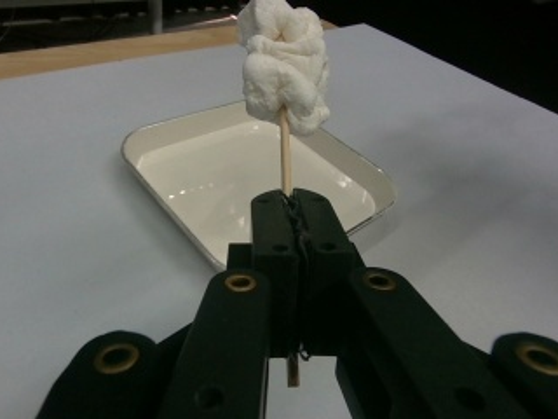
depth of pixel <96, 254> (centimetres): 20.3
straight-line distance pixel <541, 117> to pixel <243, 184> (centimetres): 38.7
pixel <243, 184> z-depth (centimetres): 26.7
